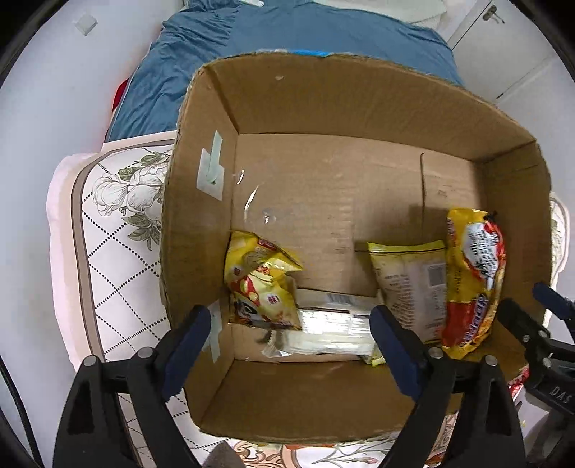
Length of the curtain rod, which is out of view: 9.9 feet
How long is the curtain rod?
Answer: The curtain rod is 9.9 feet long.
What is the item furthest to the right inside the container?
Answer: A shiny red and yellow packet.
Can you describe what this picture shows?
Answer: An open cardboard box holding a few food-style packets sits on a bed with patterned and blue fabric, with black gripper parts at the lower edges.
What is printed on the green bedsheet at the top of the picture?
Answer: The sheet there is plain blue, not green.
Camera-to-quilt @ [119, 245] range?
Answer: 0.193 metres
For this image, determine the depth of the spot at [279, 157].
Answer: 0.204 metres
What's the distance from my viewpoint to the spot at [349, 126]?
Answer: 0.187 metres
